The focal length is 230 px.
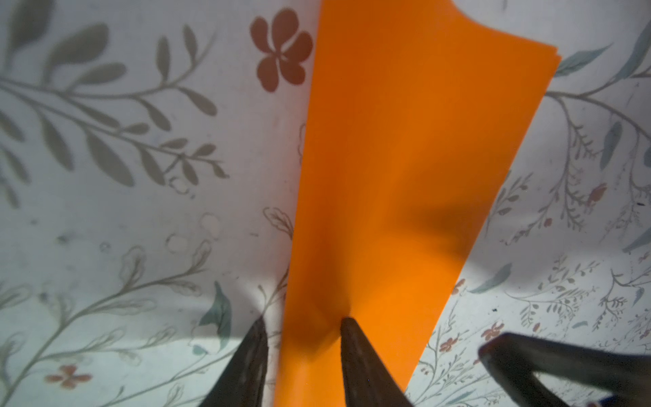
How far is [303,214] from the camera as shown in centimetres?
7.7

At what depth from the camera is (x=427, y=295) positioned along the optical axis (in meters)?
0.11

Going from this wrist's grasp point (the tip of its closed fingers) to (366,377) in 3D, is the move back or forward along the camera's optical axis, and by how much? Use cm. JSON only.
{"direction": "back", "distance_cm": 3.2}

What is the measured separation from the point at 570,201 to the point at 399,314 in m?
0.10

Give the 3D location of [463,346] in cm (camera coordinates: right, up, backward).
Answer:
(10.3, -8.9, -14.8)

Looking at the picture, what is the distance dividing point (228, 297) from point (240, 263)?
0.59 inches

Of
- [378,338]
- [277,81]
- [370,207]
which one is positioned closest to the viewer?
[277,81]

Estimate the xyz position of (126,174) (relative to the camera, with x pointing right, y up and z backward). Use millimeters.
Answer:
(-47, 7, -60)

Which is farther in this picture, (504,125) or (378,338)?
(378,338)

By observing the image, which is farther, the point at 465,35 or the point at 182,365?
the point at 182,365

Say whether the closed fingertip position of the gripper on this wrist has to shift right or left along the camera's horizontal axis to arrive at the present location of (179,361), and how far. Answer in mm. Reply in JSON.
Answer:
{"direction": "left", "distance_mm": 50}

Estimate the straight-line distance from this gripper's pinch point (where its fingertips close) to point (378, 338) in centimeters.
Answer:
4.7

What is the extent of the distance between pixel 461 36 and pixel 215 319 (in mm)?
121

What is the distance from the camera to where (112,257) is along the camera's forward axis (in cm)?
6.8

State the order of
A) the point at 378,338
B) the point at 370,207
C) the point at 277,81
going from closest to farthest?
the point at 277,81 < the point at 370,207 < the point at 378,338

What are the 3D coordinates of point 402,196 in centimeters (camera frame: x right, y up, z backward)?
(3.5, 0.1, -8.3)

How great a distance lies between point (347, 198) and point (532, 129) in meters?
0.08

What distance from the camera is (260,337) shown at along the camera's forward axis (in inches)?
3.24

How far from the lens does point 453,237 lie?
10.1cm

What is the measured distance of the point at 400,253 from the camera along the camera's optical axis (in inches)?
3.75

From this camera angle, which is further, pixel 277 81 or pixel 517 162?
pixel 517 162

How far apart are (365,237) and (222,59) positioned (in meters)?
0.07

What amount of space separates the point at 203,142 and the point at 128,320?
65 mm

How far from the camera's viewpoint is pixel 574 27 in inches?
2.97

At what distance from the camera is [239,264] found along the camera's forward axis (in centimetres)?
8.0

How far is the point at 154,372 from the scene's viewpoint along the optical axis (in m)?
0.09

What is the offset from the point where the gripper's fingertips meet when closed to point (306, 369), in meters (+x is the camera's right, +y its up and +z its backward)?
(0.001, -0.023, -0.013)
